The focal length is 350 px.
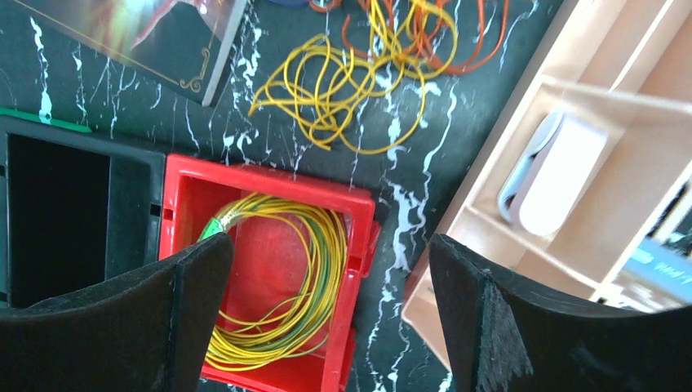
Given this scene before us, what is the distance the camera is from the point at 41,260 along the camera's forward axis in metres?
0.253

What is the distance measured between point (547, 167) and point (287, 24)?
0.634 feet

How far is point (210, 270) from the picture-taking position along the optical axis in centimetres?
12.5

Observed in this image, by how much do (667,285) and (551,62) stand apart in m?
0.149

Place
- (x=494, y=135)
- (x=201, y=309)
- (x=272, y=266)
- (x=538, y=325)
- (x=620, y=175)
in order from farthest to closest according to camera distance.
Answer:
(x=272, y=266)
(x=494, y=135)
(x=620, y=175)
(x=201, y=309)
(x=538, y=325)

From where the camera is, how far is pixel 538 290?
8.4 cm

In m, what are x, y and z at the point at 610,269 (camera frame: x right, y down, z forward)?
(0.115, 0.030, 0.152)

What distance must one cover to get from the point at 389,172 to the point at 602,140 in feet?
0.413

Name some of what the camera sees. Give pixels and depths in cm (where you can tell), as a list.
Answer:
- red bin (269,176)
- book (122,33): 26.7 cm
- yellow-green coil (314,269): 27.5 cm
- peach rack (572,146): 17.5 cm

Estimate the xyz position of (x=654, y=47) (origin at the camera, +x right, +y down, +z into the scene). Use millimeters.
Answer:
(175, -86, 199)

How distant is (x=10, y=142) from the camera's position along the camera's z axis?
21.7cm

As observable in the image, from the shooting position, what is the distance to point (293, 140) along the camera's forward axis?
264 mm

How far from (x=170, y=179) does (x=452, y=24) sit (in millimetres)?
189

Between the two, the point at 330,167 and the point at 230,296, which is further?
the point at 230,296

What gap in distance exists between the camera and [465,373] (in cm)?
10.7

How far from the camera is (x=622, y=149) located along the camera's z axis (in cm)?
19.0

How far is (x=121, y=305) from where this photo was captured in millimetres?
76

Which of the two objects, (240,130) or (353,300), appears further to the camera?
(240,130)
